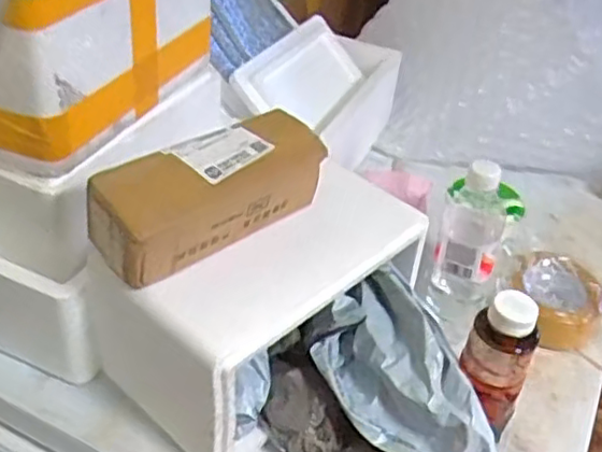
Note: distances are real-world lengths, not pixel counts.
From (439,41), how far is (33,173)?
637 mm

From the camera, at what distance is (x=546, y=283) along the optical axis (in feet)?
2.717

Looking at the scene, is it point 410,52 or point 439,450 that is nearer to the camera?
point 439,450

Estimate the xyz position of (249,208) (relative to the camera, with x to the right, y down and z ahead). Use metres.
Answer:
(-0.044, -0.015, 0.613)

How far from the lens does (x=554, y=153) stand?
99.7 centimetres

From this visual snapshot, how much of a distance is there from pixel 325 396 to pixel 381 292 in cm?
11.5

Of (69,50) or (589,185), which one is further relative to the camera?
(589,185)

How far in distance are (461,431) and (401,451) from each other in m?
0.060

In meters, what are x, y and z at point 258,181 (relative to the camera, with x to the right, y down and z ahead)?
(-0.037, -0.039, 0.608)

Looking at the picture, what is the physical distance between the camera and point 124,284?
1.946ft

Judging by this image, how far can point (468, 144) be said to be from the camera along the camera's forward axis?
3.351ft

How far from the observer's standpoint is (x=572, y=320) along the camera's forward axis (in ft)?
2.508

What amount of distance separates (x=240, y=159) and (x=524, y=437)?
39.7cm

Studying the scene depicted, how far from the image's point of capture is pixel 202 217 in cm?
59.2

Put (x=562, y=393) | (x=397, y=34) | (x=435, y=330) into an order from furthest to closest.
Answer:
(x=397, y=34) → (x=562, y=393) → (x=435, y=330)

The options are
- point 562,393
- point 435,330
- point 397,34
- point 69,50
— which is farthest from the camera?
point 397,34

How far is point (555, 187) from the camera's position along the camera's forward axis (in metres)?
1.075

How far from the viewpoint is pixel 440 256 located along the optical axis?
72.6cm

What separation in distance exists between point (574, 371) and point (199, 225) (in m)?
0.458

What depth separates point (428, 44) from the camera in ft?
3.388

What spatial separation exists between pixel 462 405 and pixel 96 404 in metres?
0.352

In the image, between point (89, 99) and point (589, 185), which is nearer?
point (89, 99)

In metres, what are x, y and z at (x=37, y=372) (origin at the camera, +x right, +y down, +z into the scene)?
(-0.268, 0.149, 0.721)
